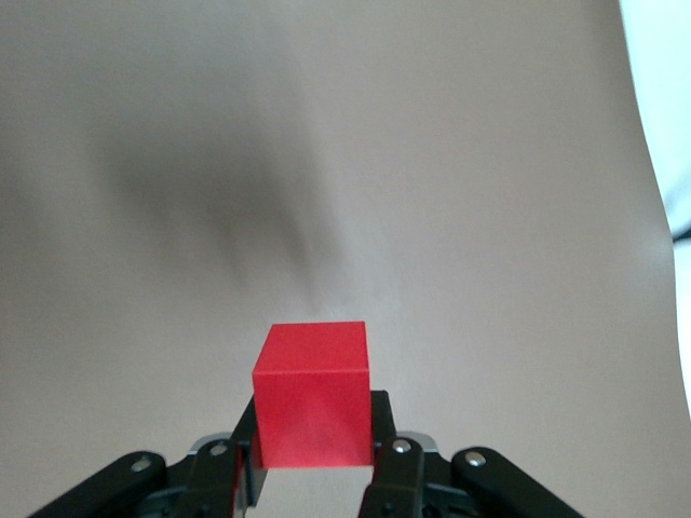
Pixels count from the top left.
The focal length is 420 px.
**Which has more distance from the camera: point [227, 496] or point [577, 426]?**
Point [577, 426] is the farther one.

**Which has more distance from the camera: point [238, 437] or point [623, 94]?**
Point [623, 94] is the farther one.

